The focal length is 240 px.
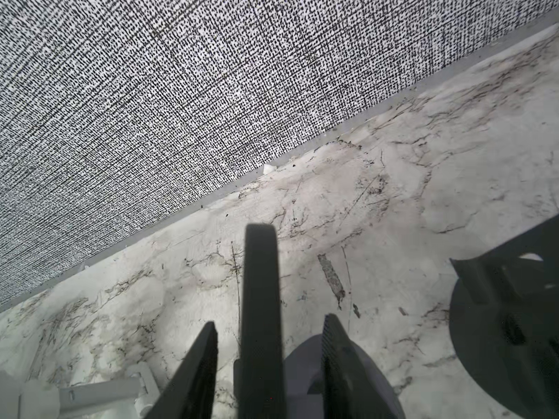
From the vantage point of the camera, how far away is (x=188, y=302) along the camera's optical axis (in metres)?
0.261

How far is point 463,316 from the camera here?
0.535 feet

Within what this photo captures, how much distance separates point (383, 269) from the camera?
19.6cm

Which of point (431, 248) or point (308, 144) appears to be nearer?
point (431, 248)

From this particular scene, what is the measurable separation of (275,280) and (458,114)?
10.22 inches

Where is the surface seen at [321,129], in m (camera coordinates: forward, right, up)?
(0.325, 0.055, 0.103)

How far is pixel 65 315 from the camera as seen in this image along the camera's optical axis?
35.3cm

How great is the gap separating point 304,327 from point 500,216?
0.160 m

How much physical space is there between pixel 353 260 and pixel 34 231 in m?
0.544

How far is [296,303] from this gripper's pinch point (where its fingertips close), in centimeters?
12.2

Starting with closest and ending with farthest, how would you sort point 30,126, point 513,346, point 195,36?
point 513,346
point 195,36
point 30,126

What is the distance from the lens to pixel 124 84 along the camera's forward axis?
24.8cm

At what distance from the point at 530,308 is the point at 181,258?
0.304 meters

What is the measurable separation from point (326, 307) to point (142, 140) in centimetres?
29.6

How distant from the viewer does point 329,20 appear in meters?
0.243

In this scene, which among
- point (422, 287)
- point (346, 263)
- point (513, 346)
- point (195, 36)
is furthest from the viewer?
point (195, 36)

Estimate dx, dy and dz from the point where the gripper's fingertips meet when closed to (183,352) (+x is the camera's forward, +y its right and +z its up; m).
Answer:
(0.137, -0.086, -0.088)

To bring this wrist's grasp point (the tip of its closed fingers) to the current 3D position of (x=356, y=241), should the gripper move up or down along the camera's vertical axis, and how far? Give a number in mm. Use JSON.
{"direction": "up", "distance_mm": 21}

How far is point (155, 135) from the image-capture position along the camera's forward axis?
0.298m

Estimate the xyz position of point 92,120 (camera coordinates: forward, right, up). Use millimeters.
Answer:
(270, -237, 105)

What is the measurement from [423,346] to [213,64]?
30.0cm

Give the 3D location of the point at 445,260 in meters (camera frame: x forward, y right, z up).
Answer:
(0.183, 0.117, -0.034)

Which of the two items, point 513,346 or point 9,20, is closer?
point 513,346

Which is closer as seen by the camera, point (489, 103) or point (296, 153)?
point (489, 103)

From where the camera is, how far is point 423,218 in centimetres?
20.2

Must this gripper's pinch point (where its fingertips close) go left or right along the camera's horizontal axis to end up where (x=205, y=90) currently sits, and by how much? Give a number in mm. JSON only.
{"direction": "left", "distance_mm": 78}

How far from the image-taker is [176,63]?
9.63 inches
